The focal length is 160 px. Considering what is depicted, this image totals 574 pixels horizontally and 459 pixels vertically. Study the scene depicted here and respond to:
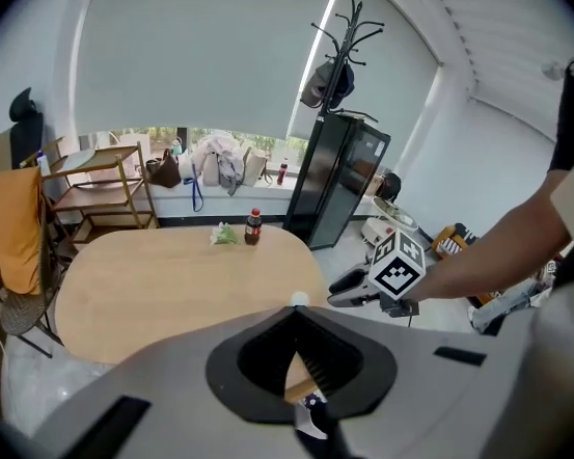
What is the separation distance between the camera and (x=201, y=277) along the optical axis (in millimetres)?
473

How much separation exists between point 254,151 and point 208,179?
1.393ft

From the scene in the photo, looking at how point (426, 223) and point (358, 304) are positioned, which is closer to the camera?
point (358, 304)

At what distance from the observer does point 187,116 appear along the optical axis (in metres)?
0.865

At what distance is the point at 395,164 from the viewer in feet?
6.378

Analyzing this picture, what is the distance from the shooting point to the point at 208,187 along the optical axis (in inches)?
42.56

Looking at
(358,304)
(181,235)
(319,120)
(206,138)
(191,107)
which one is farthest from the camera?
(206,138)

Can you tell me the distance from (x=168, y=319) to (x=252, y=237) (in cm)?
39.2

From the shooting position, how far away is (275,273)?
56.8 cm

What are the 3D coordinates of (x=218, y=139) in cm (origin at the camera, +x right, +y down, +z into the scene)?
(-50.9, -66.0, 100.7)

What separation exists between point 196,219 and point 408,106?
2656 millimetres

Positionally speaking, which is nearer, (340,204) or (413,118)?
(340,204)

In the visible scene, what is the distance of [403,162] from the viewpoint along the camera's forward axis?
187.9 cm

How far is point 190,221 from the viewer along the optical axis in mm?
1202

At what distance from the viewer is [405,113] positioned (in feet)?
4.480

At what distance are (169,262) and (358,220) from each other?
7.048 feet

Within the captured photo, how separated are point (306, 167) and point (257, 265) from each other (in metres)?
0.671

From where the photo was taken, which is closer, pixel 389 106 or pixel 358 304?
pixel 358 304

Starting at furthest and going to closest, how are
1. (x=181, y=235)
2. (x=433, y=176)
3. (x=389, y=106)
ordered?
(x=433, y=176), (x=389, y=106), (x=181, y=235)

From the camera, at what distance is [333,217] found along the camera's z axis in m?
1.199

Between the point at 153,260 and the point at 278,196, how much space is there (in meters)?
1.093

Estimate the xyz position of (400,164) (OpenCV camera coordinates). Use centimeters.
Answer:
(169.1, -96.4, 192.6)

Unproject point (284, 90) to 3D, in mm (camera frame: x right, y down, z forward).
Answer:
(-21, -1072, 967)
